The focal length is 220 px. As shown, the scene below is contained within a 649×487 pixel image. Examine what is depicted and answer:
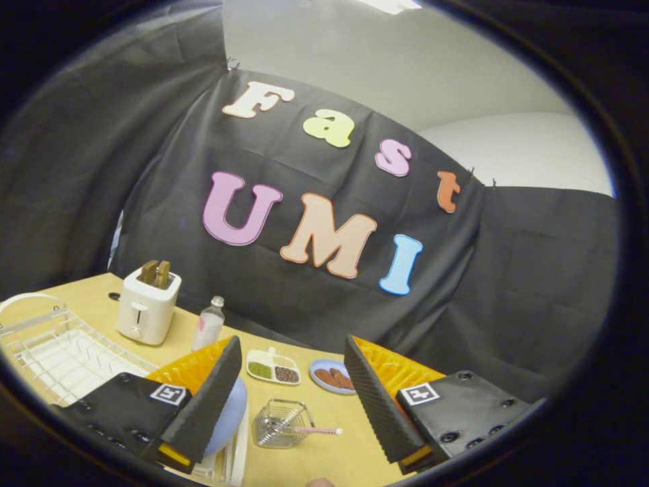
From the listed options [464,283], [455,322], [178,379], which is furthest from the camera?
[464,283]

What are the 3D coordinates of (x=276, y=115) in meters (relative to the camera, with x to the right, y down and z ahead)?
(-0.222, -0.766, 0.945)

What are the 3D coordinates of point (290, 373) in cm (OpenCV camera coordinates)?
(-8.5, 41.8, 51.4)

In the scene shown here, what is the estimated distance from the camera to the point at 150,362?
1.001ft

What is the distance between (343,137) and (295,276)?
82.2 centimetres

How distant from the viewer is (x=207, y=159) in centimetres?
83.3

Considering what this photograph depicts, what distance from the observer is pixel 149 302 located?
357mm

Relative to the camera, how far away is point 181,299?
767mm

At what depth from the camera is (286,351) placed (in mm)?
668

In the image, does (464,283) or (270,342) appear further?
(464,283)

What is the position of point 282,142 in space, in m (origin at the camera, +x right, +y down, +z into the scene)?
(-0.185, -0.549, 0.929)

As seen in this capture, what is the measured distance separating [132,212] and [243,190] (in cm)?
56.9

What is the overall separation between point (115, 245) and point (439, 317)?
176.7 cm

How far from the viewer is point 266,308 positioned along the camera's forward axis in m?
0.844

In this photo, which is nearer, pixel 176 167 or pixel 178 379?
pixel 178 379

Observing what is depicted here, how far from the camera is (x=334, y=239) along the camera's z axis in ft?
3.056

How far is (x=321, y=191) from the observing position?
0.947 meters

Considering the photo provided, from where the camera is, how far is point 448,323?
1022 millimetres

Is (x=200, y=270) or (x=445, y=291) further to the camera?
(x=445, y=291)

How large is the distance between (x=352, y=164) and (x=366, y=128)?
320 millimetres

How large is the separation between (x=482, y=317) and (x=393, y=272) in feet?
1.995

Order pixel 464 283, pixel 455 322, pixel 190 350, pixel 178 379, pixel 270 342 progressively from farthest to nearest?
pixel 464 283
pixel 455 322
pixel 270 342
pixel 190 350
pixel 178 379

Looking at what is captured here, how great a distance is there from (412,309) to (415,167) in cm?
87.8
